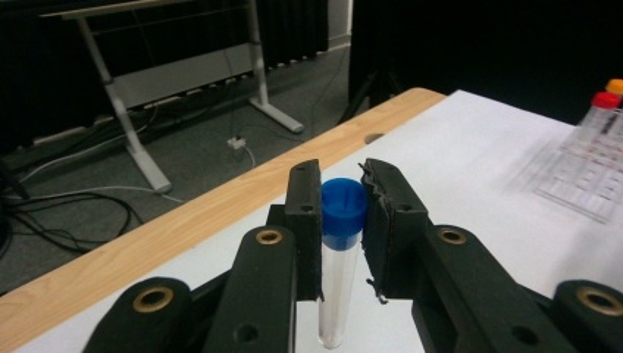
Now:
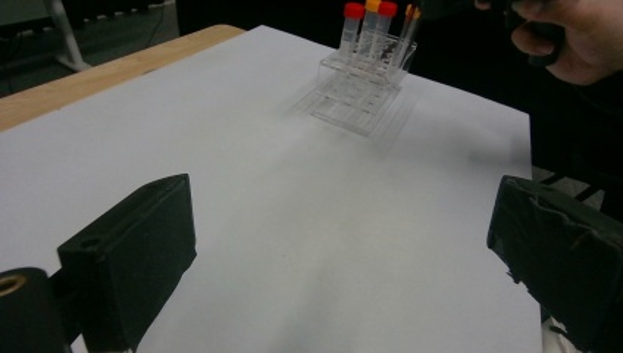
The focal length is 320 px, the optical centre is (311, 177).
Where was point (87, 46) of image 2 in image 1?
[270, 89]
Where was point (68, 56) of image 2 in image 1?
[258, 99]
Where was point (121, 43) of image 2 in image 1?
[294, 86]
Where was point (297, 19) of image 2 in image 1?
[471, 70]
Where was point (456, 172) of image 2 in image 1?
out of view
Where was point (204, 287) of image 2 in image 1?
out of view
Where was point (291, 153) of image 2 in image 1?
[523, 233]
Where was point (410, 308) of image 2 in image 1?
out of view
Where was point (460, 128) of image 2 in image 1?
out of view
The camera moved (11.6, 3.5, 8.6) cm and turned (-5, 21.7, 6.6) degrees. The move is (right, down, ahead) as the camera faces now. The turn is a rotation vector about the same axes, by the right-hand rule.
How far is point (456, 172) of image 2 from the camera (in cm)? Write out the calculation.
Same point in image 1: out of view, so can't triangulate
Depth by eye: about 36.3 cm
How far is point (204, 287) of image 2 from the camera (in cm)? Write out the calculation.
Same point in image 1: out of view, so can't triangulate
Depth by eye: about 22.5 cm
